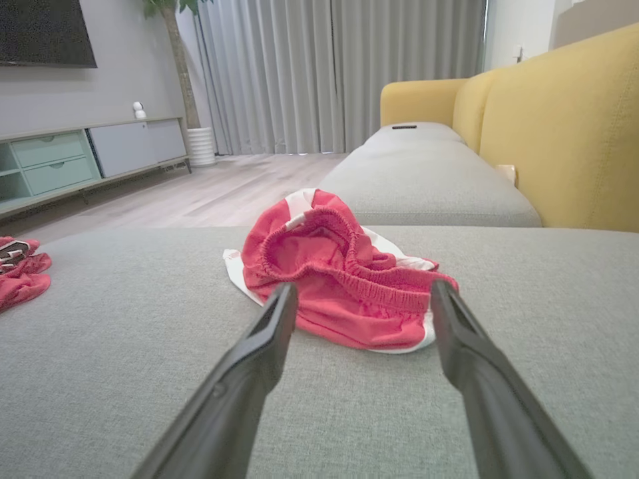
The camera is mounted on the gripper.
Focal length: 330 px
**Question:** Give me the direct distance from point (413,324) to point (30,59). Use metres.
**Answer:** 2.97

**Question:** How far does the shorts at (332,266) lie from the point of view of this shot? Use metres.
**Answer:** 0.28

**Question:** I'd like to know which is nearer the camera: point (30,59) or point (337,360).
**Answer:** point (337,360)

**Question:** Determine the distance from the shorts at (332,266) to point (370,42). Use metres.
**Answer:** 3.85

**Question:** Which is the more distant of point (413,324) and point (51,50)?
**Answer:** point (51,50)

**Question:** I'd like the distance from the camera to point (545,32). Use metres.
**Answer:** 1.56

